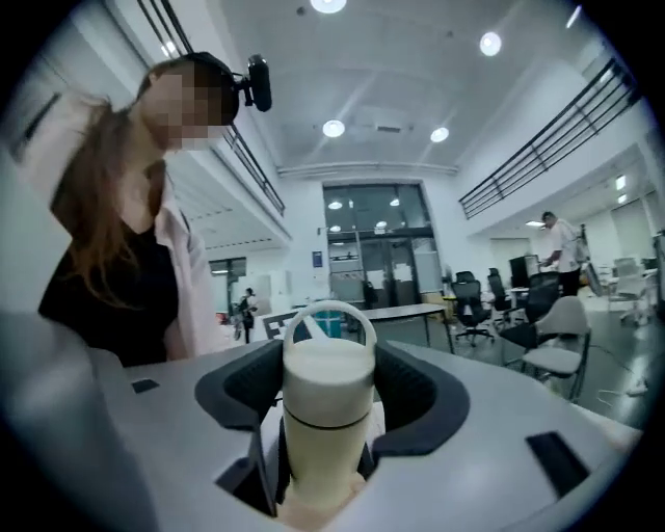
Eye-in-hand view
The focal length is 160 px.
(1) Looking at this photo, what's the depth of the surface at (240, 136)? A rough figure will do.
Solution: Roughly 209cm.
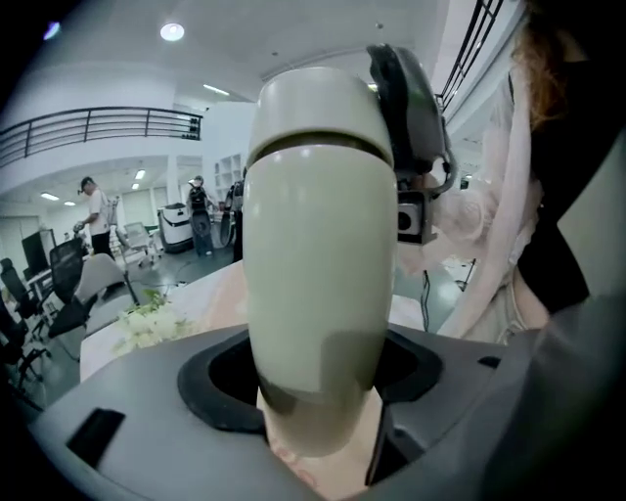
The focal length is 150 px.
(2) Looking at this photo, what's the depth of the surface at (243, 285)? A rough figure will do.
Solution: Roughly 45cm.
